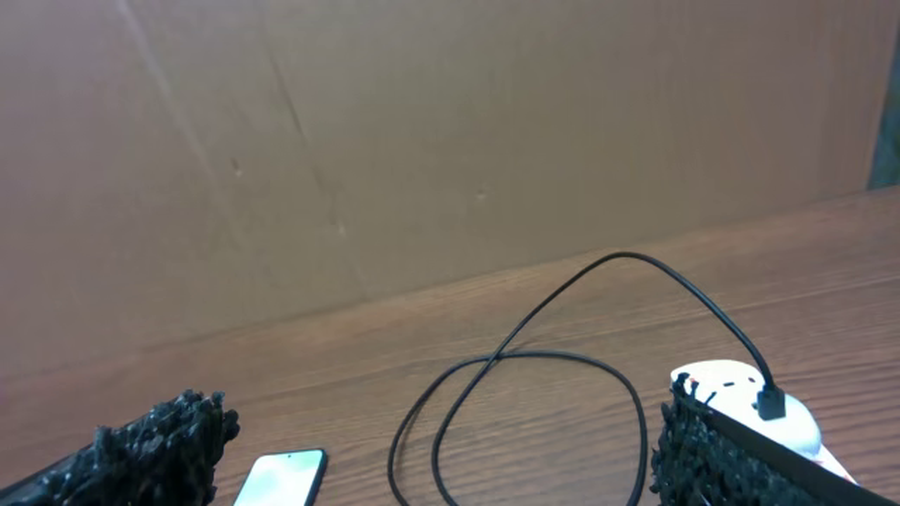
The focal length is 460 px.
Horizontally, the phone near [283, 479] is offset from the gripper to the left.
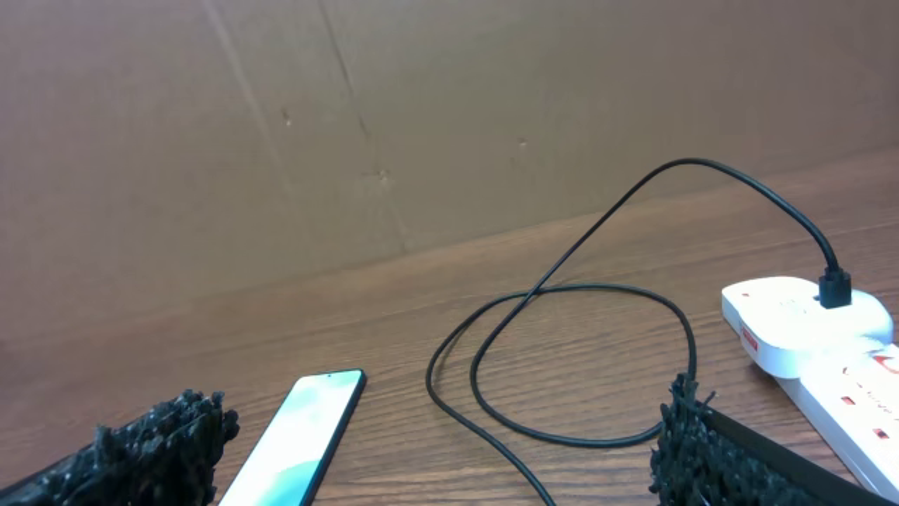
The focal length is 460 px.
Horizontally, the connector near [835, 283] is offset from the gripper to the right.
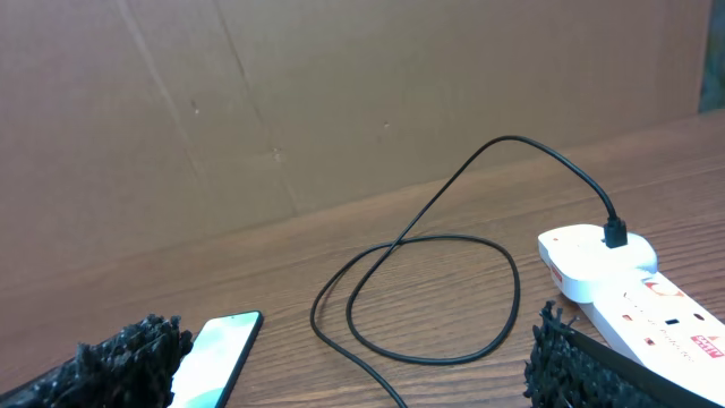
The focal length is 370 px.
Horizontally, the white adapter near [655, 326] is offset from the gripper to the right.
